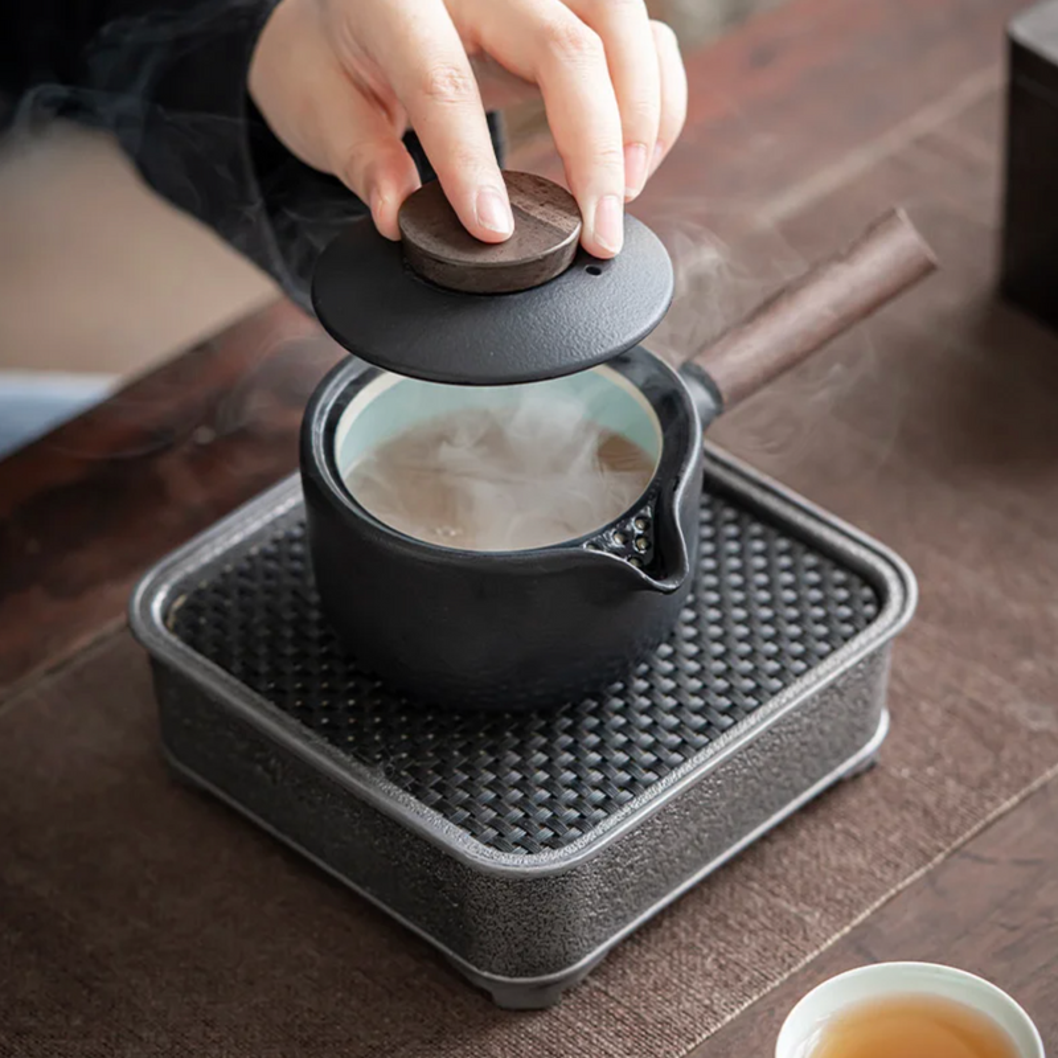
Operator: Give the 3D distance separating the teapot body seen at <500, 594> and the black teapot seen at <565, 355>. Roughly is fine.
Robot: 7 centimeters
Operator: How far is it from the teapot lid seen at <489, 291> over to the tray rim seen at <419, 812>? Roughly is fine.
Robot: 13 centimeters
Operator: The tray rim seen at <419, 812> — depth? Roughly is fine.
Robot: 62 centimeters
